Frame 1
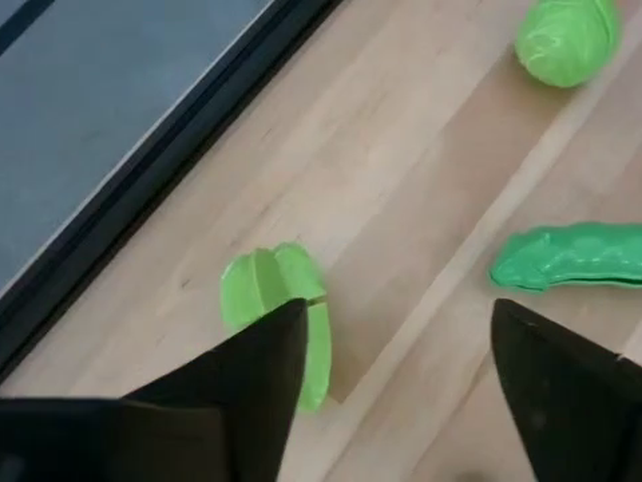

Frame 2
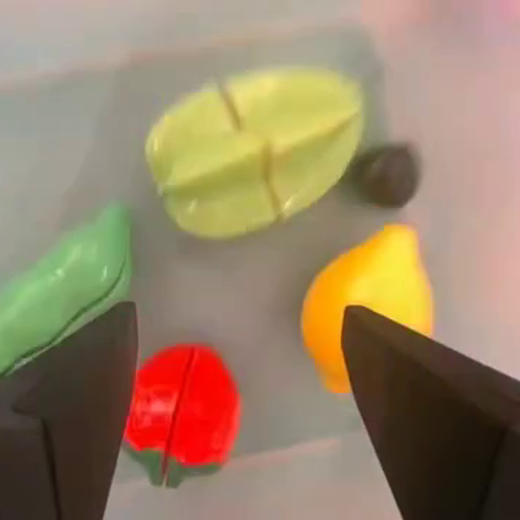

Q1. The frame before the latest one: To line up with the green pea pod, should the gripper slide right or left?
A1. Right

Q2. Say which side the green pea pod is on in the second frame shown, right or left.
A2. Left

